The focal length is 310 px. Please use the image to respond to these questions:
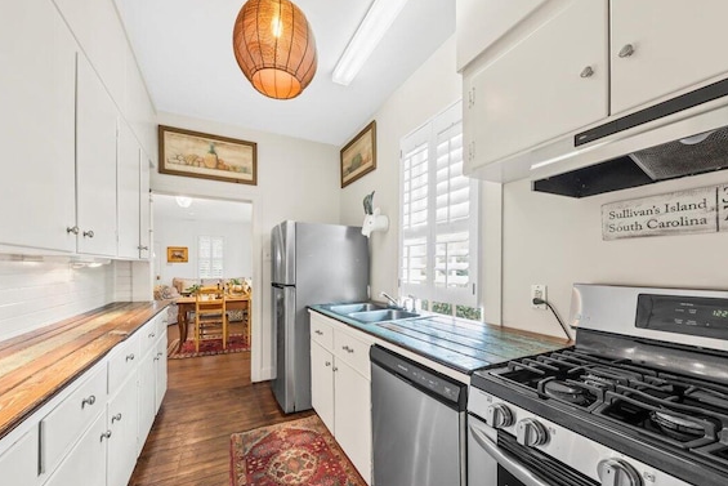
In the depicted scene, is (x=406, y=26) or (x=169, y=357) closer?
(x=406, y=26)

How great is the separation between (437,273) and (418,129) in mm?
1098

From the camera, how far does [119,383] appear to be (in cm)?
145

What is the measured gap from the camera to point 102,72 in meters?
1.62

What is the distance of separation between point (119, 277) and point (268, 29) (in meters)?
2.64

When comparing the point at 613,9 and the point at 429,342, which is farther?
the point at 429,342

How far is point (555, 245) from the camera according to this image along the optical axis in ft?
4.70

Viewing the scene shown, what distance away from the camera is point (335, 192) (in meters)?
3.77

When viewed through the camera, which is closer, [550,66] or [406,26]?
[550,66]

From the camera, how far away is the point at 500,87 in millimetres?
1270

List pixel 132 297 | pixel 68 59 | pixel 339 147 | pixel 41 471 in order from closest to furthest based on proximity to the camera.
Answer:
1. pixel 41 471
2. pixel 68 59
3. pixel 132 297
4. pixel 339 147

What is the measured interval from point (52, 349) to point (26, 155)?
2.69 feet

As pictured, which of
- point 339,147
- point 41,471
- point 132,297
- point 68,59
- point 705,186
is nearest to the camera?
point 41,471

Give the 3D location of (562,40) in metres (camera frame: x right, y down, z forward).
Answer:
(0.66, -0.67, 1.07)

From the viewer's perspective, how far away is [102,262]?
2.06 meters

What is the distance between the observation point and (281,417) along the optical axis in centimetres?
249

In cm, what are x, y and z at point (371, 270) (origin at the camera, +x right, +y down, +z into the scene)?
(7, 27, 296)

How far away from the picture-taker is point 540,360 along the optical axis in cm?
107

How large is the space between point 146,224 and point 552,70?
3097 mm

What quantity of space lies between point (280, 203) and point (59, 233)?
2305mm

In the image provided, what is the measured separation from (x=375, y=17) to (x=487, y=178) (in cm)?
118

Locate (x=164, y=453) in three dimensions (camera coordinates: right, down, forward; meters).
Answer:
(-1.34, 1.41, 1.95)

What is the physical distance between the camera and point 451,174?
202cm
